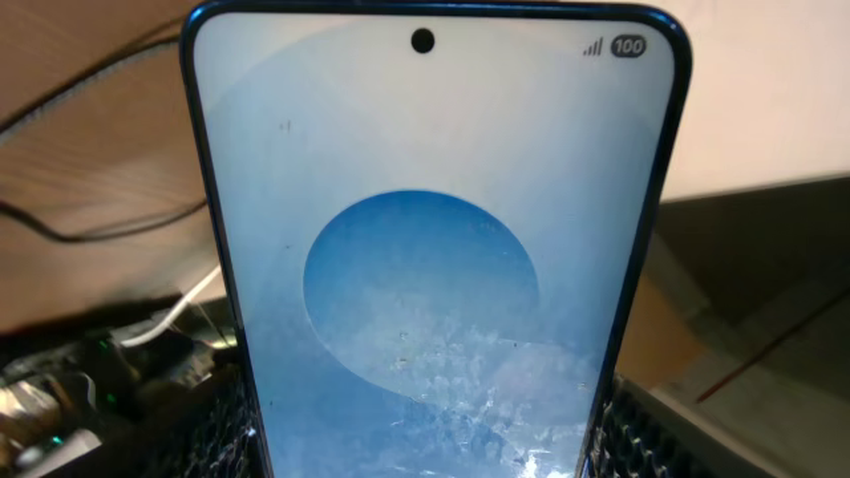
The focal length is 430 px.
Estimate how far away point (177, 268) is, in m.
0.562
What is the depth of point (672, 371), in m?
1.014
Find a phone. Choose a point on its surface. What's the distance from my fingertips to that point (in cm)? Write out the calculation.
Where the fingertips would meet: pixel (424, 391), depth ≈ 9.5 cm
Phone: pixel (434, 137), depth ≈ 6.4 cm
Forward = object depth − fingertip depth = 6.4 − 9.5 = -3.1 cm
Right of the fingertips ≈ 0.2 cm
Down from the fingertips ≈ -4.9 cm
Distance = √(forward² + right² + down²) = √((-3.1)² + 0.2² + (-4.9)²) = 5.8 cm
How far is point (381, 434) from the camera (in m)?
0.089
